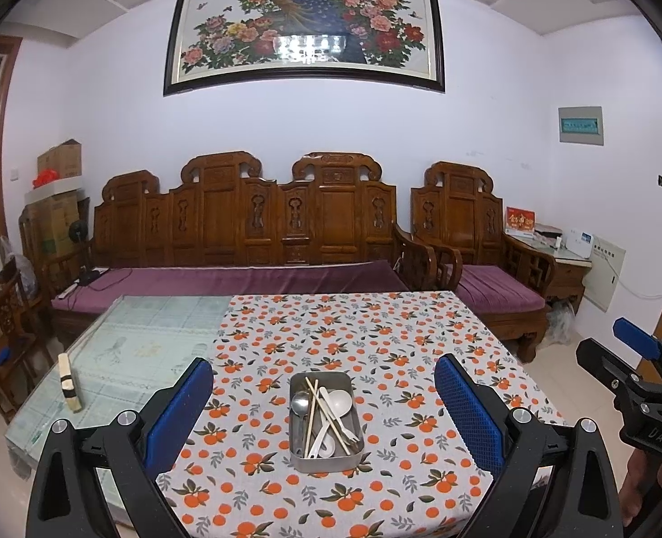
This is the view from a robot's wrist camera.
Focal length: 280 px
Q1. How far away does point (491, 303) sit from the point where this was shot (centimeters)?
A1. 113.5 centimeters.

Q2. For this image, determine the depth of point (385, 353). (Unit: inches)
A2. 27.1 inches.

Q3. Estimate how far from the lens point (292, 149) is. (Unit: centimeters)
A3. 152.4 centimeters.

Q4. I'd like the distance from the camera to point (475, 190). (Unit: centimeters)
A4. 161.4 centimeters.

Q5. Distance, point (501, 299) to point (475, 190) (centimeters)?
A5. 83.0 centimeters.

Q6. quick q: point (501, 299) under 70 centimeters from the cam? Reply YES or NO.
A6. NO.

